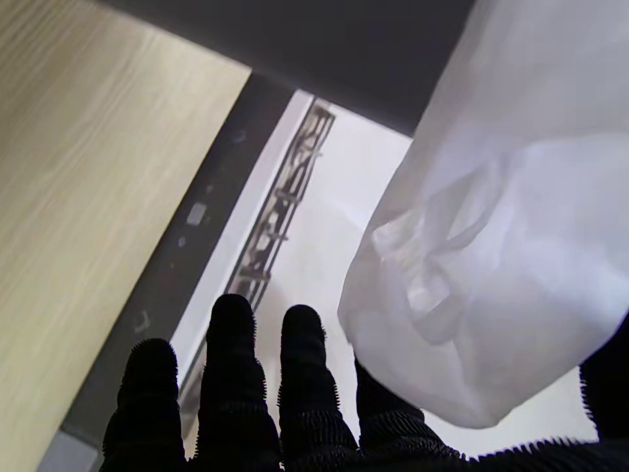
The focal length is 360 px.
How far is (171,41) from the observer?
321 millimetres

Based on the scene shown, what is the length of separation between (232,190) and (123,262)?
0.503 feet

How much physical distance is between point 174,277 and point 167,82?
0.208 meters

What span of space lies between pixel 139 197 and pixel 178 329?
0.481ft

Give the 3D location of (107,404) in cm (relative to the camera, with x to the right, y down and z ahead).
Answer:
(-20.9, 17.2, 37.3)

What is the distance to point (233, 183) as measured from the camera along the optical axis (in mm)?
469

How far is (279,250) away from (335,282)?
79mm

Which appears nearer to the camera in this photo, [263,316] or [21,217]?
[21,217]

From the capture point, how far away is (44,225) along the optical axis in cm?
26.3

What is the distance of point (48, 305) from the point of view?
0.962 ft

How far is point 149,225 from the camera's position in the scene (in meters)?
0.395

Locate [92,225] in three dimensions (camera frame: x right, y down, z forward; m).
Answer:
(-0.186, -0.008, 0.310)

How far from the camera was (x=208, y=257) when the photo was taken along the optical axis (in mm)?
433

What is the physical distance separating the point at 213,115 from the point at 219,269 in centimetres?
18.6

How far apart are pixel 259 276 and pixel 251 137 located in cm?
19.3

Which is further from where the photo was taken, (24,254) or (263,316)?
(263,316)

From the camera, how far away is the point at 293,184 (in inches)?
18.79

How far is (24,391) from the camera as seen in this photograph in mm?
301

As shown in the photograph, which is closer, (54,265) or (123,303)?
(54,265)

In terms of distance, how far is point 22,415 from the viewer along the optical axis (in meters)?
0.309

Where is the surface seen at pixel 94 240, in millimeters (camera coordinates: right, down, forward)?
(-189, 4, 319)
